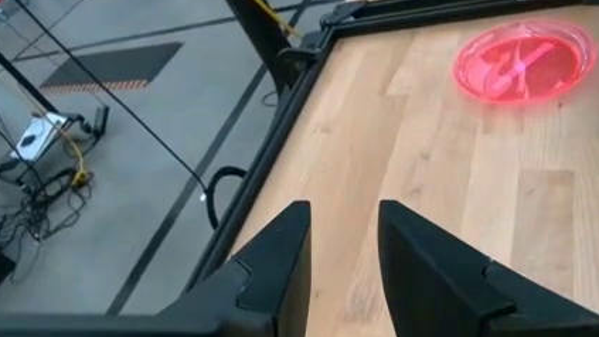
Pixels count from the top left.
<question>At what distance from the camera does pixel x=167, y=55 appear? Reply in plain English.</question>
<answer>Estimated at 364.7 centimetres.</answer>
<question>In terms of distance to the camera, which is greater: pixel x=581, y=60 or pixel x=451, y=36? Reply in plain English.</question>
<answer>I'd go with pixel x=451, y=36.</answer>
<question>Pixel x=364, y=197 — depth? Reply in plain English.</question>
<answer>I'd say 52.1 centimetres.</answer>
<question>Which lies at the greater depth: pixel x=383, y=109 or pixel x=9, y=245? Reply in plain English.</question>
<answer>Pixel x=9, y=245 is farther.</answer>
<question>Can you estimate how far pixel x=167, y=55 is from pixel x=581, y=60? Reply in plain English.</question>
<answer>Approximately 350.7 centimetres.</answer>
